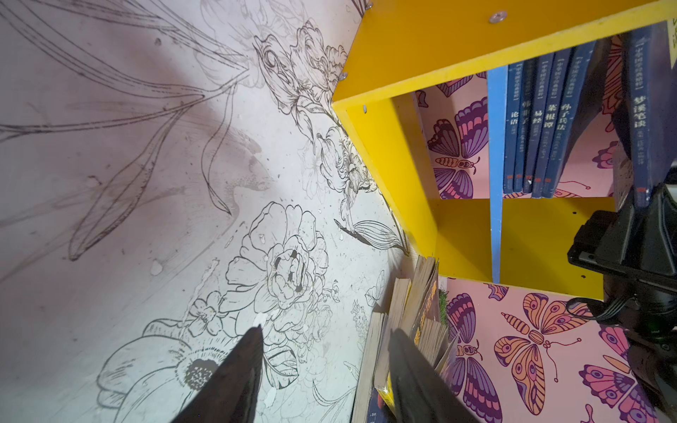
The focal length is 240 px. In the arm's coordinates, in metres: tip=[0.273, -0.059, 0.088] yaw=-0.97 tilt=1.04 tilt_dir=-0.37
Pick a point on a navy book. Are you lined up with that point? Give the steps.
Navy book: pixel (544, 66)
Going straight down, the gripper lands at: (210, 302)
Gap right in the picture: about 0.153 m
Gap up in the picture: about 0.149 m
Picture right, in the arm's axes = (cos(yaw), sin(yaw)) = (cos(-0.97), sin(-0.97)) = (0.565, -0.825)
Picture up, in the arm's axes = (-sin(yaw), cos(yaw)) = (0.825, 0.565)
Move = gap right * picture right + gap up * picture up = 0.153 * (0.565, -0.825) + 0.149 * (0.825, 0.565) = (0.209, -0.042) m
New position = tip + move = (0.273, -0.059) + (0.209, -0.042) = (0.482, -0.101) m
Distance to move = sqrt(0.209^2 + (-0.042)^2) = 0.213 m
Lined up (within 0.02 m)? 0.213 >= 0.02, so no
